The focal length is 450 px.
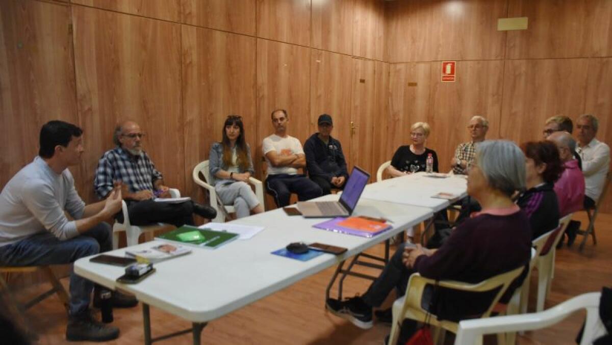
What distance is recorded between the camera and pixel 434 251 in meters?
2.19

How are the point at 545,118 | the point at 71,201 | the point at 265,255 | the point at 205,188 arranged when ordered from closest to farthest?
the point at 265,255 → the point at 71,201 → the point at 205,188 → the point at 545,118

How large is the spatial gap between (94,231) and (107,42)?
1.54 meters

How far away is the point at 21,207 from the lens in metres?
2.49

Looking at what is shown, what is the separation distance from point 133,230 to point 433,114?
517cm

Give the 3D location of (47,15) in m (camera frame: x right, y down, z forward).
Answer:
(-1.80, -1.10, 3.13)

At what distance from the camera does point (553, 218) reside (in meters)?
2.36

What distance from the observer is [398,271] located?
220 centimetres

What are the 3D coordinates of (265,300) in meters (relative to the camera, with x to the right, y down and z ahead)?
(-0.27, 0.87, 3.07)

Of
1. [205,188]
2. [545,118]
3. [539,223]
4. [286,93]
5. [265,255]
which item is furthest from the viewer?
[545,118]

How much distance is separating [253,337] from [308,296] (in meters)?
0.67

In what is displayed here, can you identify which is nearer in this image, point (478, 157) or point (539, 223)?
point (478, 157)

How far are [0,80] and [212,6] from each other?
1992 millimetres

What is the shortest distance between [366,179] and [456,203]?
1.95 m

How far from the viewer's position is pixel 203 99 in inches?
169

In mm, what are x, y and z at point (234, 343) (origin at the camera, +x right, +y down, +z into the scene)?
(-400, 956, 2506)

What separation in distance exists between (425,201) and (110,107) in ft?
8.23

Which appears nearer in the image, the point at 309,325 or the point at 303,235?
the point at 303,235

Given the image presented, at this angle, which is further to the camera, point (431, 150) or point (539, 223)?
point (431, 150)

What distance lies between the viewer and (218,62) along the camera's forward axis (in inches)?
174

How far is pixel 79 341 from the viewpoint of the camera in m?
2.50

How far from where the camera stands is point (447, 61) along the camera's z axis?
267 inches

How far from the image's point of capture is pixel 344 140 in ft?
20.9
